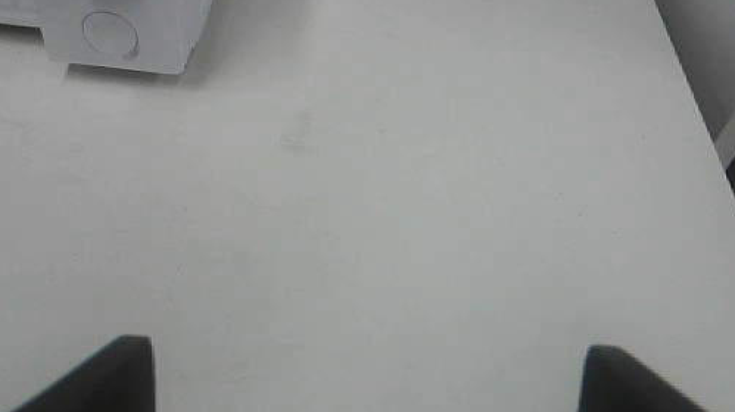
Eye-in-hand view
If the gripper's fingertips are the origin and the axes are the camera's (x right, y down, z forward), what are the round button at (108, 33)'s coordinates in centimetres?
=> (-17.6, -14.1, 36.4)
